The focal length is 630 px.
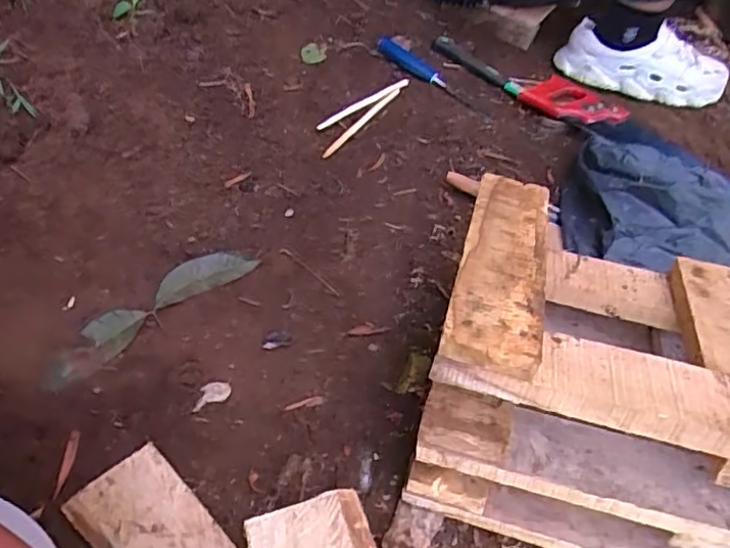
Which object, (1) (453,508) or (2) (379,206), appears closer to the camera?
(1) (453,508)

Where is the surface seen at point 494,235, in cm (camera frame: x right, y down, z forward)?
(9.9, -2.9, 48.3)

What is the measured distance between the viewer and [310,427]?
1.824 feet

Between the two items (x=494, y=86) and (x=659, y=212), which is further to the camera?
(x=494, y=86)

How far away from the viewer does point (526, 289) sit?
432mm

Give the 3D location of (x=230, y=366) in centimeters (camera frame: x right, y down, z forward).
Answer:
(-12.6, 8.6, 58.7)

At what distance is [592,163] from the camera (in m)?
0.747

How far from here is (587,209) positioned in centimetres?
76.5

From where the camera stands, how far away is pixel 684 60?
975 mm

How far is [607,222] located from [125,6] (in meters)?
0.642

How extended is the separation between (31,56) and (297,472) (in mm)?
545

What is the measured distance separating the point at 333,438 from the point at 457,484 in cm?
12.1

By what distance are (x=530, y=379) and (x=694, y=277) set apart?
245mm

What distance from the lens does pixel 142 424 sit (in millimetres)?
534

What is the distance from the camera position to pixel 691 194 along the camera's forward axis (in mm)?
718

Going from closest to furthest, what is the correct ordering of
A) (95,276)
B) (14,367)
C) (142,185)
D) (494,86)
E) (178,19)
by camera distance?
(14,367) < (95,276) < (142,185) < (178,19) < (494,86)

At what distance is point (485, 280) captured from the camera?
1.428 ft

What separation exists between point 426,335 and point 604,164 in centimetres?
30.6

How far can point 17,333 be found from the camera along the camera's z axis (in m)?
0.556

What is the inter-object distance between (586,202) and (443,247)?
190 millimetres

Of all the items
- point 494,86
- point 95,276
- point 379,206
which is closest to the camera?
point 95,276

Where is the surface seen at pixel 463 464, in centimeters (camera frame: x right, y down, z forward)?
(6.9, 13.5, 44.6)

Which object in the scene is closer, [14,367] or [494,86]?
[14,367]
